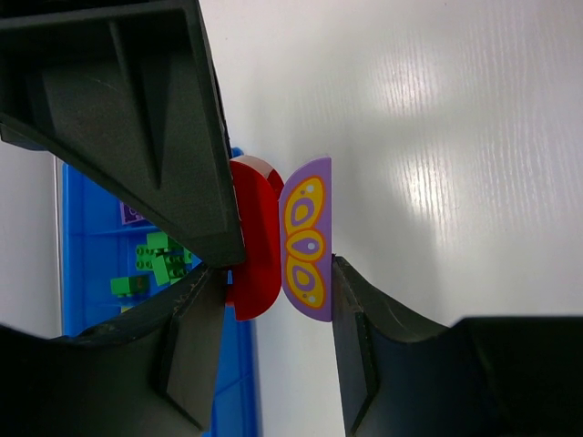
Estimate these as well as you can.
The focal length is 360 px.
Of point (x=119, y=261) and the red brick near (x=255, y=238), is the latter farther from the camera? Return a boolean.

False

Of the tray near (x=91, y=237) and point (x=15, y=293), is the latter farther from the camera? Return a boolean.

True

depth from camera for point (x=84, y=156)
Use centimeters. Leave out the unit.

11.0

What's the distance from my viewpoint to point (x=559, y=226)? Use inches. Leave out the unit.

10.7

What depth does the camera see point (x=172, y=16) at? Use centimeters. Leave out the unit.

10.2

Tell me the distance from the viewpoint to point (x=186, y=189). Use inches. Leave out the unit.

4.5

